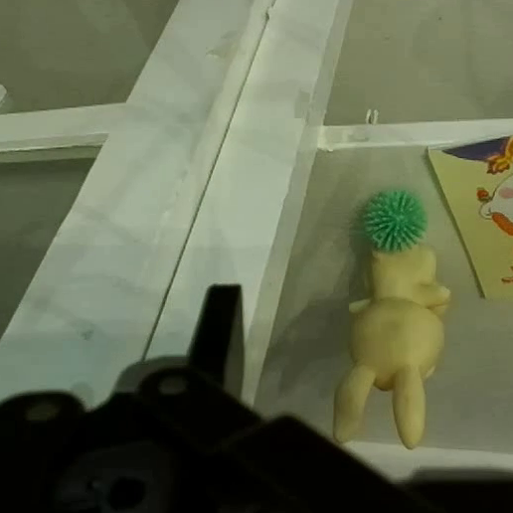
### Is the spiky green ball too wide for a parallel gripper with a 2 cm stroke?
[1] Yes
[2] No
[1] Yes

### Tell me: right or left, which way does the spiky green ball have to move to be centred across the width of the photo?
[1] right
[2] left
[2] left

